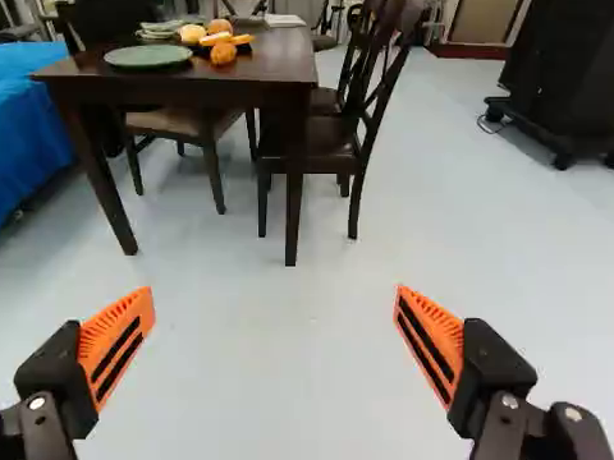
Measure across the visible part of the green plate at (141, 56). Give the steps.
Actual size ≈ 24.8 cm
Opposite edges: (105, 56), (189, 56)
Size in the image = 189 - 105 = 84 px
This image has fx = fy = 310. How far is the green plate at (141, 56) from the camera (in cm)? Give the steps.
Depth = focal length · actual size / size in the image = 310 · 24.8 / 84 = 91.5 cm
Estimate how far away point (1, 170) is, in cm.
127.6
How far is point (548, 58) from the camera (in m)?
1.908
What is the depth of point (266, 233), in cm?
141.5
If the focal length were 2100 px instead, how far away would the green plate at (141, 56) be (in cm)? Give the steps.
Depth = focal length · actual size / size in the image = 2100 · 24.8 / 84 = 620.0 cm
